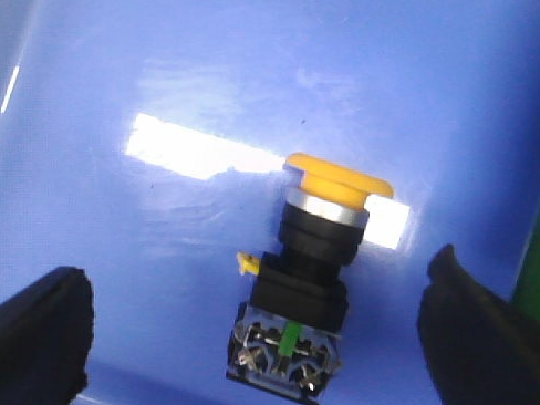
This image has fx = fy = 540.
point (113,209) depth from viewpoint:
0.207 m
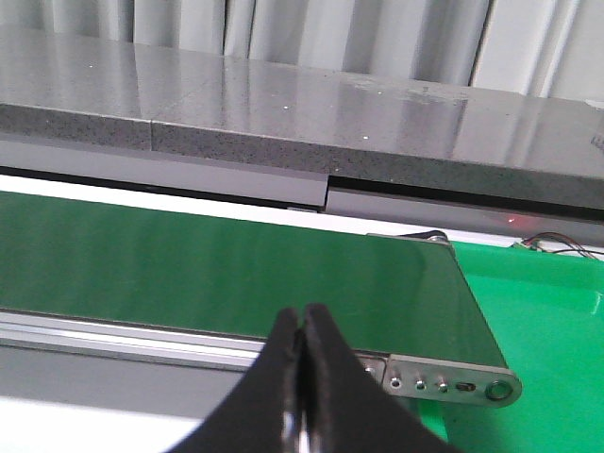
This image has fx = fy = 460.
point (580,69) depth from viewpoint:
1.090 m
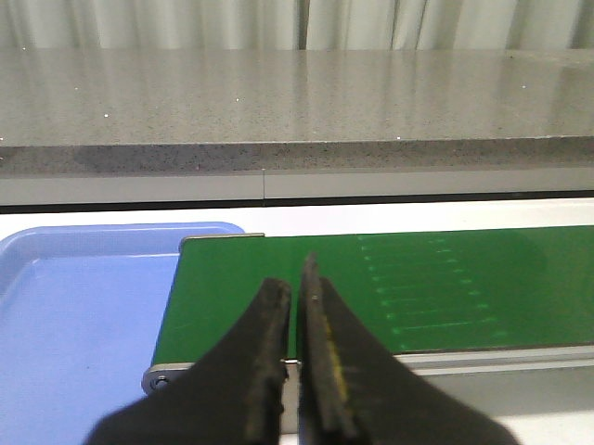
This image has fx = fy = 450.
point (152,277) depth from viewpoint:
0.480 m
